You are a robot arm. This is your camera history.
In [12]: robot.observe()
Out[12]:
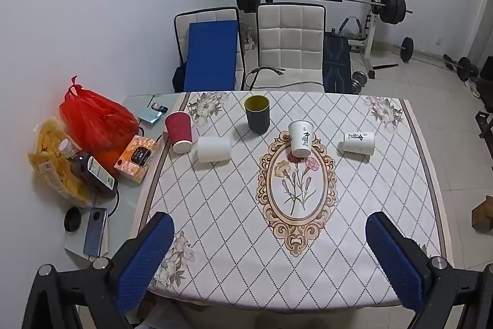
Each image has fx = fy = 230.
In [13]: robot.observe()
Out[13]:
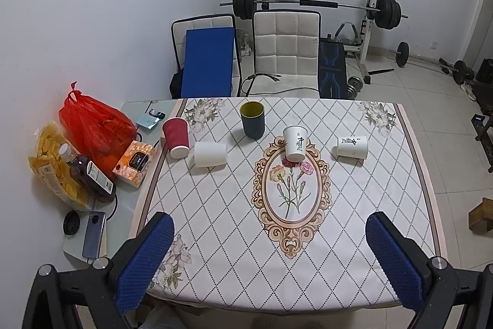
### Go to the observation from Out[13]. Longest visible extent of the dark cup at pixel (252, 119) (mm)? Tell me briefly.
Looks like 115 mm.

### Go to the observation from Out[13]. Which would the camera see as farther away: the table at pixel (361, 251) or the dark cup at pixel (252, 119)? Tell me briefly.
The dark cup.

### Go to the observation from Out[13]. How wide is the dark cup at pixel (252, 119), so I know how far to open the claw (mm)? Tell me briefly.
65 mm, roughly.

